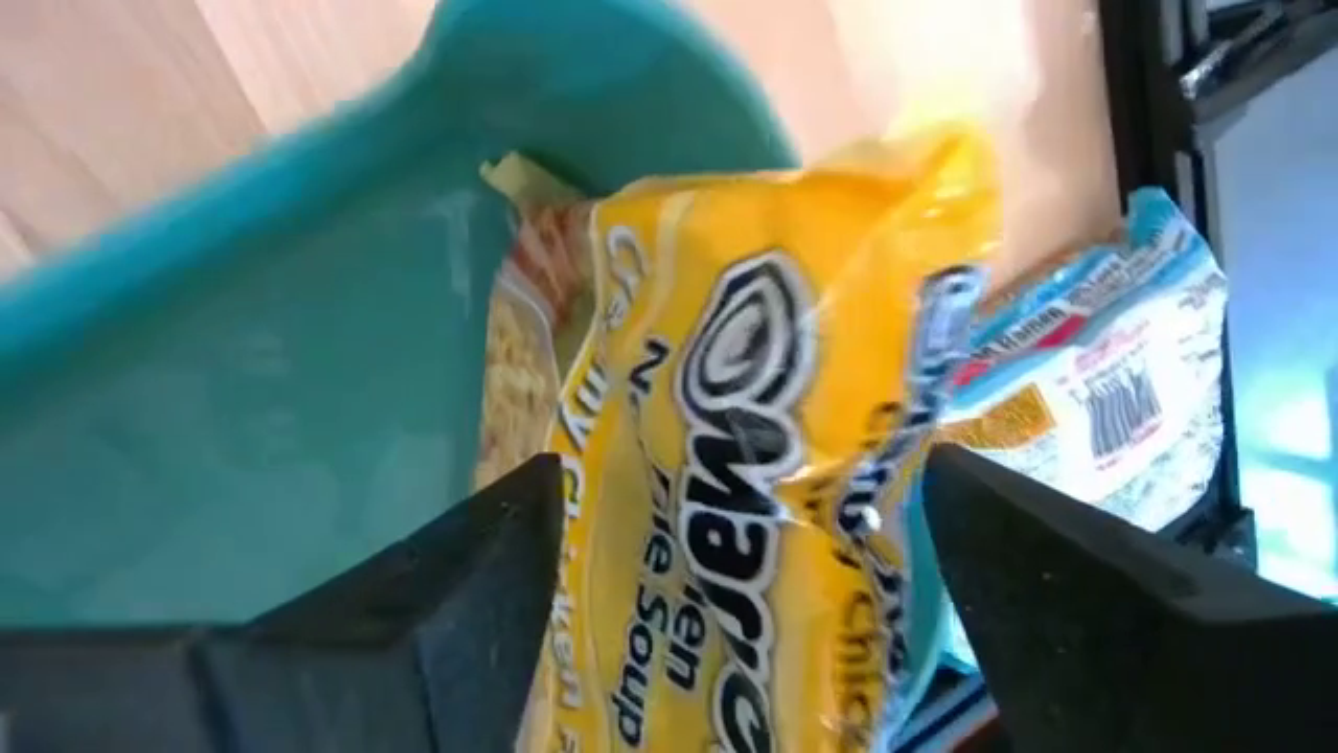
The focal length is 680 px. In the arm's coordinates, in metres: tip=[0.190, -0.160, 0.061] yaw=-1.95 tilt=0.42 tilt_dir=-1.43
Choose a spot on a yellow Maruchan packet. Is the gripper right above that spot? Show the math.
Yellow Maruchan packet: at (820, 325)
Going straight down, the gripper lands at: (733, 493)
Offset right in the image ~ -0.006 m (measured in the arm's xy plane; from this camera angle, the point appears right of the landing spot)
Offset up in the image ~ 0.029 m
Image right, in the arm's axes = (cos(yaw), sin(yaw)) = (cos(-1.95), sin(-1.95)) = (-0.370, -0.929)
Image up, in the arm's axes = (-sin(yaw), cos(yaw)) = (0.929, -0.370)
Move = offset right * image right + offset up * image up = -0.006 * (-0.370, -0.929) + 0.029 * (0.929, -0.370) = (0.029, -0.005) m
New position = tip + move = (0.190, -0.160) + (0.029, -0.005) = (0.219, -0.165) m
Distance to move = sqrt(0.029**2 + (-0.005)**2) = 0.029 m
Lined up (within 0.02 m)? 0.029 >= 0.02, so no
